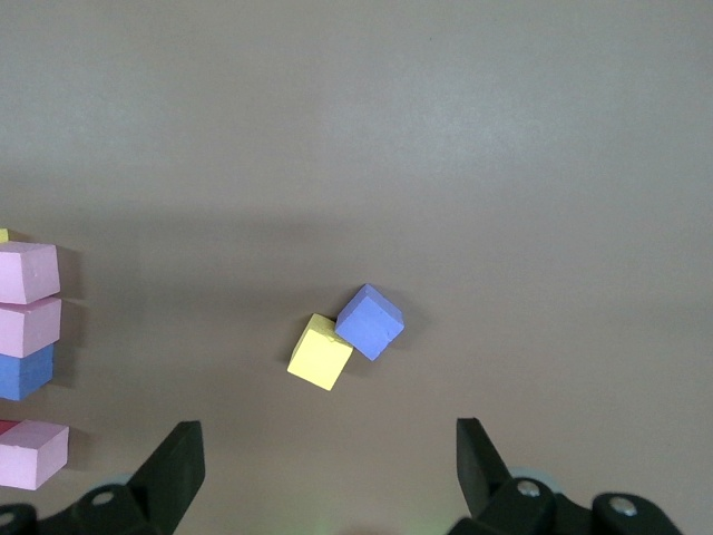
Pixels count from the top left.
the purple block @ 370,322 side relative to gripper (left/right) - right
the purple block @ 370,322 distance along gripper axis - 335 mm
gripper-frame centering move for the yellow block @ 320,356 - left 32 mm and down 84 mm
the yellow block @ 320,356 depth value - 515 mm
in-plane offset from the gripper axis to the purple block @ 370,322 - right 27 mm and down 41 mm
